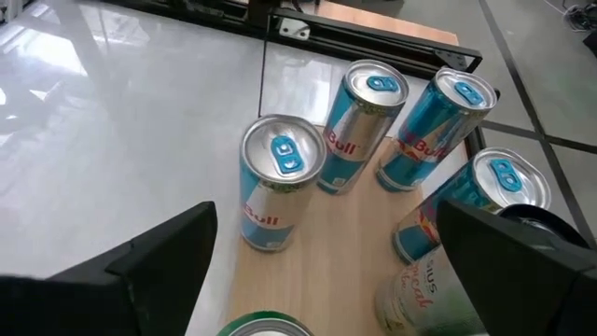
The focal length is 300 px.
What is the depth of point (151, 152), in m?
0.379
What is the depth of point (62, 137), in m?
0.370
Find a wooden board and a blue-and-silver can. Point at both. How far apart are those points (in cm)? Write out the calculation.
Wooden board: at (313, 281), depth ≈ 27.3 cm
Blue-and-silver can: at (457, 101), depth ≈ 23.7 cm
Gap across the image ≈ 19.1 cm
Depth gap = 27.3 - 23.7 = 3.6 cm
Distance = √(gap across the image² + depth gap²) = √(19.1² + 3.6²) = 19.4 cm
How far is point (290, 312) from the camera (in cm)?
25.5
